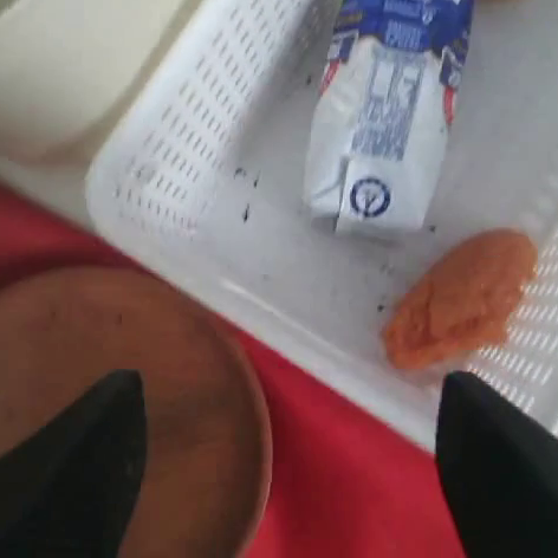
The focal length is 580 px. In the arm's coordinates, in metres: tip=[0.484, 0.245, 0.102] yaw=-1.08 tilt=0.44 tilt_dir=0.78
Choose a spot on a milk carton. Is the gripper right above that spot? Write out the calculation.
Milk carton: at (387, 109)
Where the gripper would land: (311, 385)
Offset right in the picture ~ 0.021 m
Offset up in the picture ~ 0.088 m
Picture right, in the arm's axes = (cos(yaw), sin(yaw)) = (cos(-1.08), sin(-1.08)) = (0.471, -0.882)
Picture up, in the arm's axes = (-sin(yaw), cos(yaw)) = (0.882, 0.471)
Move = offset right * picture right + offset up * picture up = 0.021 * (0.471, -0.882) + 0.088 * (0.882, 0.471) = (0.088, 0.023) m
Target = tip + move = (0.484, 0.245) + (0.088, 0.023) = (0.572, 0.268) m
Distance to move = sqrt(0.088**2 + 0.023**2) = 0.091 m
Lined up (within 0.02 m)? 0.091 >= 0.02, so no
